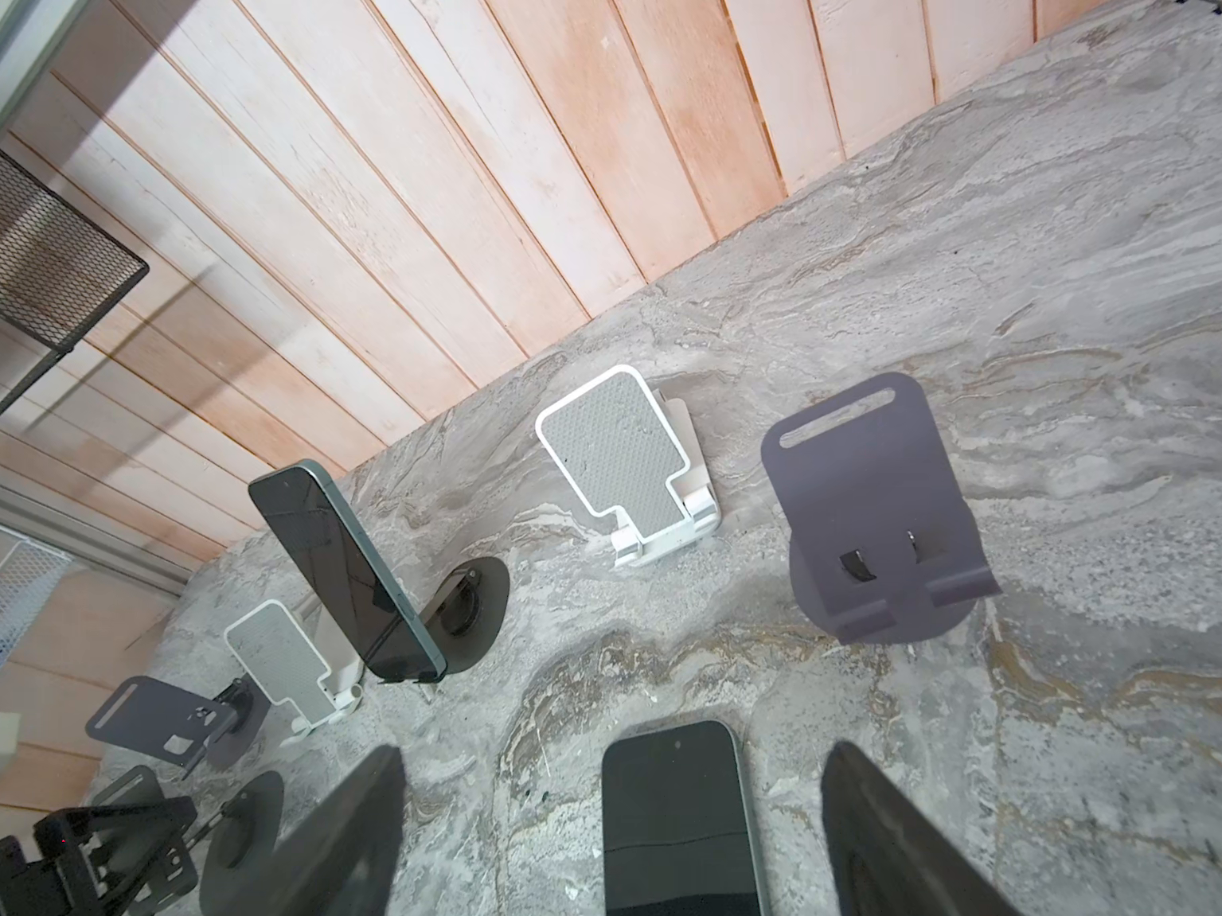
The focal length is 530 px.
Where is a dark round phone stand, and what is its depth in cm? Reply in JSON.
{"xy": [465, 611], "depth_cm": 38.4}
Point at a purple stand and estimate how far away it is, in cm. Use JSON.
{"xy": [889, 565], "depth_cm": 20.3}
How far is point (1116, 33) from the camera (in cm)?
34.4
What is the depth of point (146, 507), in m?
0.69
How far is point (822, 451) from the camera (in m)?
0.20
